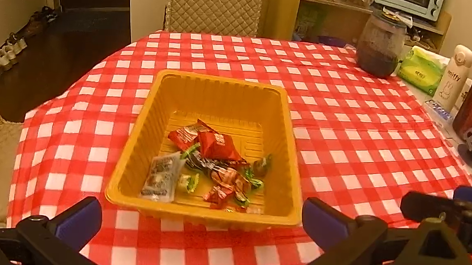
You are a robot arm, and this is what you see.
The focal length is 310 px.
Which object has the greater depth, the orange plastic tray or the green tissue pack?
I'd go with the green tissue pack.
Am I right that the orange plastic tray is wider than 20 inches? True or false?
false
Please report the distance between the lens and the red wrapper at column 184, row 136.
It's roughly 17.7 inches from the lens.
